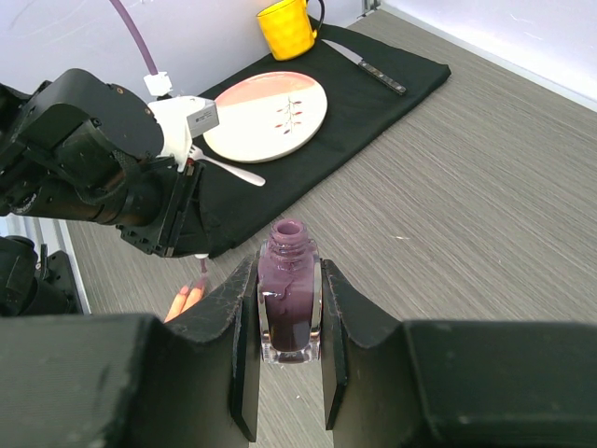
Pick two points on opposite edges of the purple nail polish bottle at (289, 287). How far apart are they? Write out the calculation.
Actual span ≈ 4.9 cm
Edges: (289, 219), (289, 362)
Span in the image = 362 − 219 = 143 px
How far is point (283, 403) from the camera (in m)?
0.37
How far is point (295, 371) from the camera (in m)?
0.38
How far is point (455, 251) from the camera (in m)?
0.42
